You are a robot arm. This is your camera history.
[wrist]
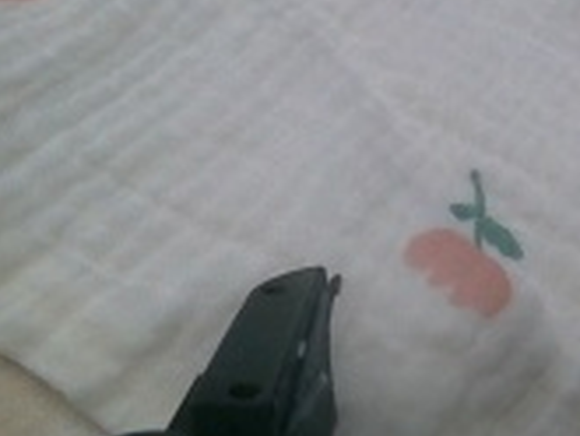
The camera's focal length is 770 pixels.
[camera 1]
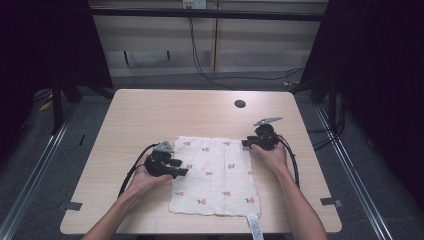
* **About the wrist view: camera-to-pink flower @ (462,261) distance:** 12.3 cm
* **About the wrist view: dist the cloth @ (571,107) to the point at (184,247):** 7.7 cm
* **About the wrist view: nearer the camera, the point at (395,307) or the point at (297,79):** the point at (395,307)
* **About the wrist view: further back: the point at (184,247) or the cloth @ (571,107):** the cloth @ (571,107)
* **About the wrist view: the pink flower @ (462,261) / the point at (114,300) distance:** 5.4 cm
